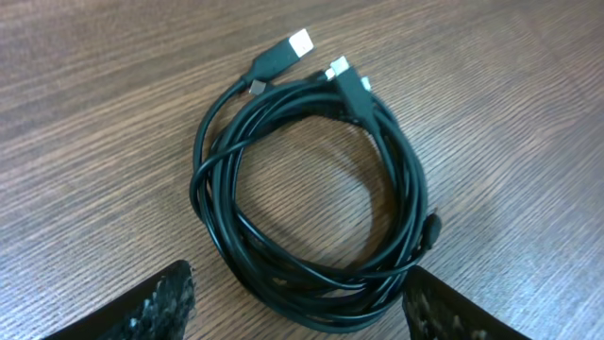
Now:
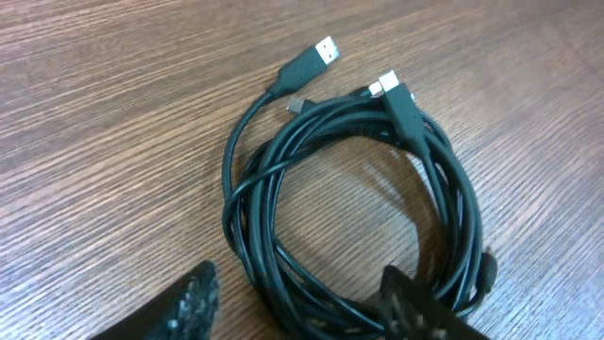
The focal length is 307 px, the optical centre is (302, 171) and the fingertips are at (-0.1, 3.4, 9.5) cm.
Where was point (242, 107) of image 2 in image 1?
[227, 84]
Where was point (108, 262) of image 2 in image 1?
[108, 217]
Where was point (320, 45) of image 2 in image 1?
[293, 38]
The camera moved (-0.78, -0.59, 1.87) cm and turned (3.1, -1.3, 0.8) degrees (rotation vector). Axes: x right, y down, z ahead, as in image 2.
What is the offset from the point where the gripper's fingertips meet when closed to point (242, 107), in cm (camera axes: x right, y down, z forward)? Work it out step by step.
Match in image 1: (227, 84)
Lens distortion: small
Corrected for the turn = (227, 84) rotated by (-3.1, 1.3, -0.8) degrees = (234, 103)
Shift in x = 234 - 242 = -8 px, too small to triangulate
Depth by eye ~ 15.4 cm
Right of the camera = (x - centre x) * depth / focal length = (242 - 302) * 15.4 / 307 = -3.0 cm
Down from the camera = (y - centre y) * depth / focal length = (107 - 171) * 15.4 / 307 = -3.2 cm
From the fingertips = (right, down, depth) - fingertips = (-3.0, -3.2, 15.4) - (-0.1, 3.4, 9.5) = (-2.9, -6.6, 5.9) cm
Is that point where the fingertips would close? no
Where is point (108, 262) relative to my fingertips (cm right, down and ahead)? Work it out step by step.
Match in image 1: (108, 217)
Lens distortion: small
Corrected for the turn = (108, 217) rotated by (-3.1, 1.3, -0.8) degrees = (117, 236)
Shift in y = 236 - 262 = -26 px
Pixels from centre = 236 - 171 = 65 px
Depth = (focal length * move down - pixels from centre * move ahead) / shift = (307 * (-0.59) - 65 * 1.87) / (-26) = (-181.13 - 121.55) / (-26) = -302.68 / (-26) = 11.6 cm
Right of the camera = (x - centre x) * depth / focal length = (108 - 302) * 11.6 / 307 = -7.3 cm
Down from the camera = (y - centre y) * depth / focal length = (262 - 171) * 11.6 / 307 = 3.4 cm
From the fingertips = (right, down, depth) - fingertips = (-7.3, 3.4, 11.6) - (-0.1, 3.4, 9.5) = (-7.2, 0.0, 2.1) cm
Is that point where the fingertips would close? no
